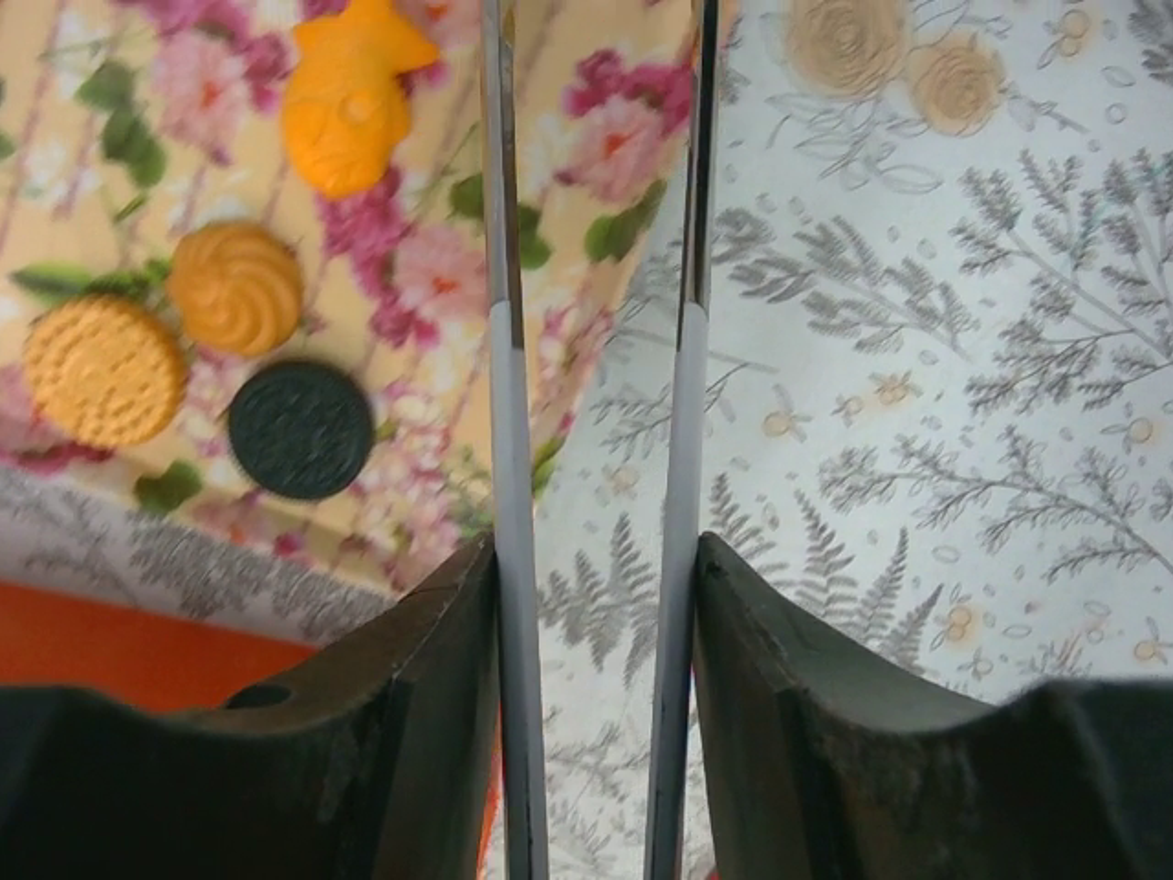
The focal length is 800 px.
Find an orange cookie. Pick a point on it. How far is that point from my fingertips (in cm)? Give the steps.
Where the fingertips would meet: at (596, 546), depth: about 14.9 cm
Orange cookie: at (105, 365), depth: about 24.6 cm
Ahead = object depth - fingertip depth = 24.6 - 14.9 = 9.7 cm
Right of the fingertips: about -15.5 cm
Down from the fingertips: about -4.4 cm
Straight-line distance = sqrt(ahead^2 + right^2 + down^2) = sqrt(9.7^2 + (-15.5)^2 + (-4.4)^2) = 18.8 cm
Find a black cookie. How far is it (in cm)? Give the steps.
Pixel: (299, 413)
Edge pixels: (228, 430), (372, 430)
Apparent size = 372 - 228 = 144 px
Real size: about 4.6 cm
Depth = focal length * real size / apparent size = 800 * 4.6 / 144 = 25.6 cm
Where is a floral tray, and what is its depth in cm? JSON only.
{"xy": [88, 129], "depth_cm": 24.0}
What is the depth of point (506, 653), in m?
0.123
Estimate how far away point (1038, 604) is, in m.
0.300
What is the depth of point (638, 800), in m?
0.311
